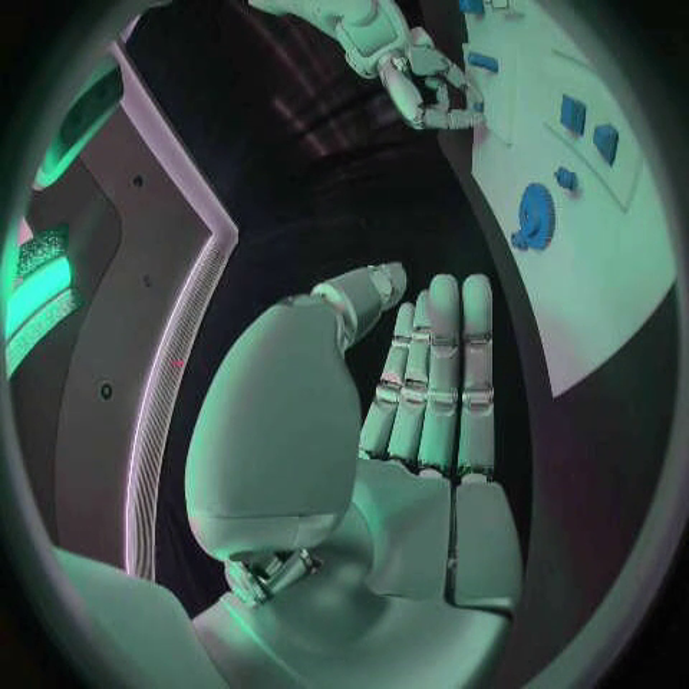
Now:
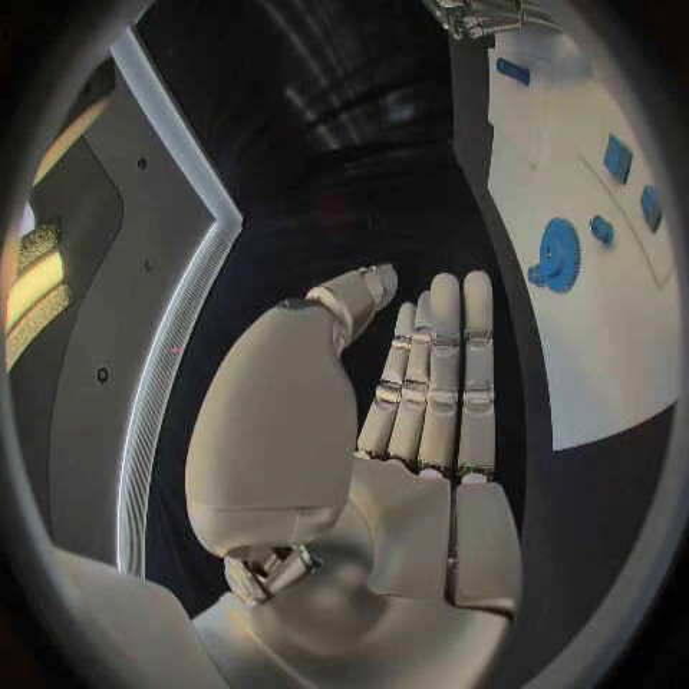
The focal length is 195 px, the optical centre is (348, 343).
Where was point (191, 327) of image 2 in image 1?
[192, 341]
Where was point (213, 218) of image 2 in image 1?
[210, 232]
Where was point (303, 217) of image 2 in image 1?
[298, 224]
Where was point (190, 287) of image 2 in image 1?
[189, 301]
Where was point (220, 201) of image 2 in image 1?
[216, 215]
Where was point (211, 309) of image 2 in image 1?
[211, 321]
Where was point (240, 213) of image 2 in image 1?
[236, 225]
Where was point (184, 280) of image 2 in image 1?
[183, 295]
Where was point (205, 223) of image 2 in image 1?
[203, 237]
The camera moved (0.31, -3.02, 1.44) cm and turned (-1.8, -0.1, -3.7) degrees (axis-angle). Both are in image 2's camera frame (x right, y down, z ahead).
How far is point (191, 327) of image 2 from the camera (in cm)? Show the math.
Match in image 1: (192, 341)
Lens distortion: too large to triangulate
Depth by eye ≈ 106.3 cm
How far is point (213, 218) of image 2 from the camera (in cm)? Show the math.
Match in image 1: (210, 232)
Lens distortion: too large to triangulate
Depth by eye ≈ 117.7 cm
